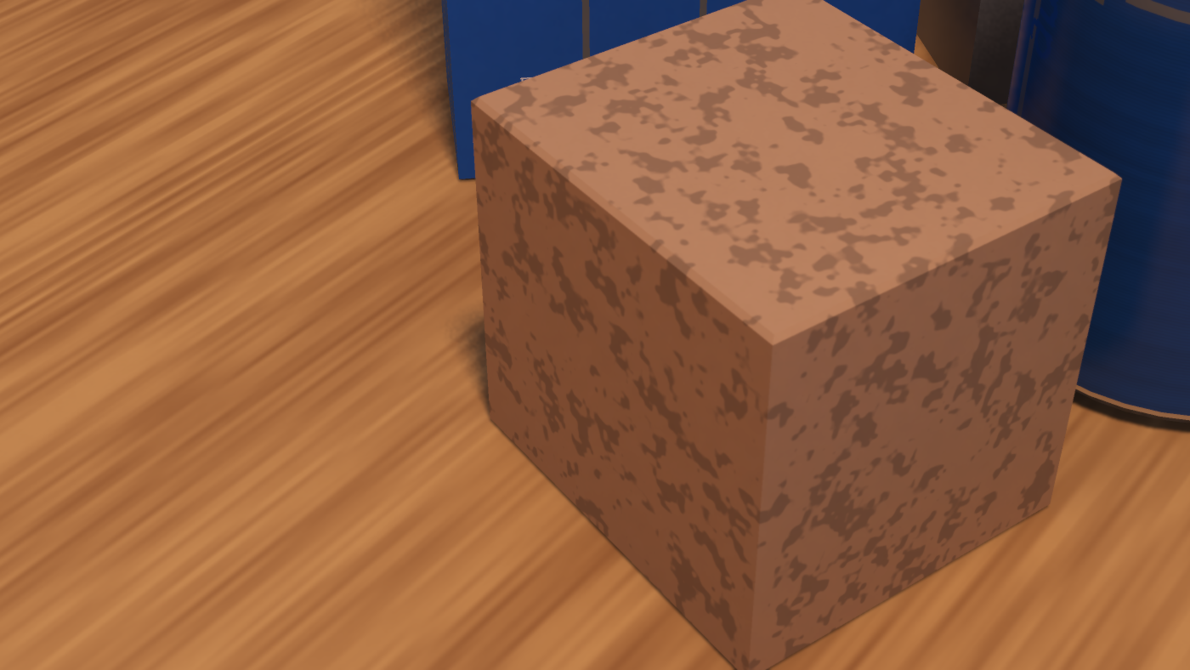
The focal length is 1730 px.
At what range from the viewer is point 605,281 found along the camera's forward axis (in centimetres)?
23.5

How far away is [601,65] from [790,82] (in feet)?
0.091

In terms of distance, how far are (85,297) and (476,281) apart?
7.1cm

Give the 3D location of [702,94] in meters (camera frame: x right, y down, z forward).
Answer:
(0.015, -0.034, 0.248)

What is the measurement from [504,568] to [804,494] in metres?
0.056

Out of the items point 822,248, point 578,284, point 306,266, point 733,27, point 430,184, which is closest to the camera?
point 822,248

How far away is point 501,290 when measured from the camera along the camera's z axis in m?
0.264

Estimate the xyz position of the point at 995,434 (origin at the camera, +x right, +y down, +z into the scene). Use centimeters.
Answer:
(5.8, 1.4, 24.8)

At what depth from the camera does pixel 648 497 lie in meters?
0.249

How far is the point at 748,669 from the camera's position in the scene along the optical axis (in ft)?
0.795

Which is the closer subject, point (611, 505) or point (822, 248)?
point (822, 248)

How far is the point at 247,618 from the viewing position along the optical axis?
0.835ft

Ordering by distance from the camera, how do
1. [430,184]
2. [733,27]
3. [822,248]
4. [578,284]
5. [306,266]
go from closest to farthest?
[822,248], [578,284], [733,27], [306,266], [430,184]

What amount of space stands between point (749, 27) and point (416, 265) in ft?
0.289

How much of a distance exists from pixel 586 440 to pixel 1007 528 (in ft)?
0.219

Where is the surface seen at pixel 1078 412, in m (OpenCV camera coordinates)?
(0.081, 0.013, 0.288)

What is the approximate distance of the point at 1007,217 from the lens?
0.224 m

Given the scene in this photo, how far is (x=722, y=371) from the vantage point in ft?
0.714

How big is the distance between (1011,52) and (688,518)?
16.0cm

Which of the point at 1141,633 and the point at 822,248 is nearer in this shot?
the point at 822,248

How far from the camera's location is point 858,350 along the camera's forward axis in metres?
0.217

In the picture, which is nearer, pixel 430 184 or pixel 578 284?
pixel 578 284

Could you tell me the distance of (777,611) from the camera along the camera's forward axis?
239 mm
